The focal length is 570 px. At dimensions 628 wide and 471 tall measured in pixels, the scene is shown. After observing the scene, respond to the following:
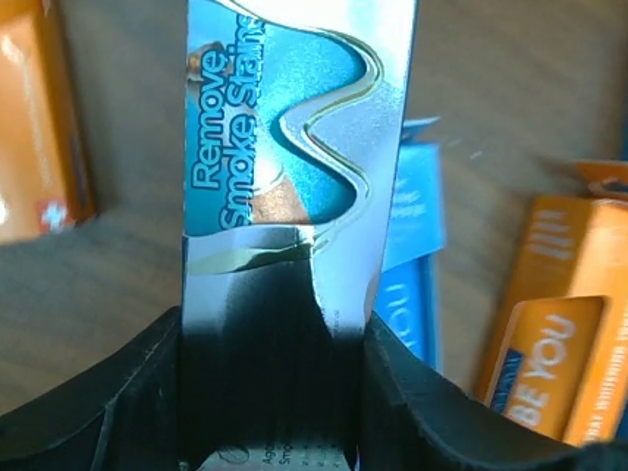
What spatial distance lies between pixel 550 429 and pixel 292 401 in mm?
122

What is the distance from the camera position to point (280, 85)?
0.359 ft

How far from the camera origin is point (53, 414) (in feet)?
0.267

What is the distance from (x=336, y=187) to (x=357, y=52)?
26 mm

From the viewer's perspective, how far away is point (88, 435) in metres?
0.073

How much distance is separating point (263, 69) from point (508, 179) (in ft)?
0.475

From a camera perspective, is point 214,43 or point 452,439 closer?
point 452,439

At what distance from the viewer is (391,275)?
0.196 m

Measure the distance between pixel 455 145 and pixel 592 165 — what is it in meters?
0.050

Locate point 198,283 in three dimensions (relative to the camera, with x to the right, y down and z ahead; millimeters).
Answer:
(-23, 10, 116)

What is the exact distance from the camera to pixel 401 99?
11.2cm

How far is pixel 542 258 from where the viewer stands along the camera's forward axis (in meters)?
0.211

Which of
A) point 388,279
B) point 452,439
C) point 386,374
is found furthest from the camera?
point 388,279

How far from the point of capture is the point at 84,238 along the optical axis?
0.660 ft

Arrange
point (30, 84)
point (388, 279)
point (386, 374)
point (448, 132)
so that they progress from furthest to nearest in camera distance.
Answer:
point (448, 132)
point (388, 279)
point (30, 84)
point (386, 374)

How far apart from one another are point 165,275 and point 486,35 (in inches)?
5.92

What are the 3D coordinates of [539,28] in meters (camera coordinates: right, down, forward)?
(0.087, -0.080, 0.220)

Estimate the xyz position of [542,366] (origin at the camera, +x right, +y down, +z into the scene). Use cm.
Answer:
(8.2, 4.7, 20.6)

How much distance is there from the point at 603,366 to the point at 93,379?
0.171 metres

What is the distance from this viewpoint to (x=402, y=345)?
0.385 feet

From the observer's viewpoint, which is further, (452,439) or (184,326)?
(184,326)

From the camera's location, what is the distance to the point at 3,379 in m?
0.202

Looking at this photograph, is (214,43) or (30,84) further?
(30,84)
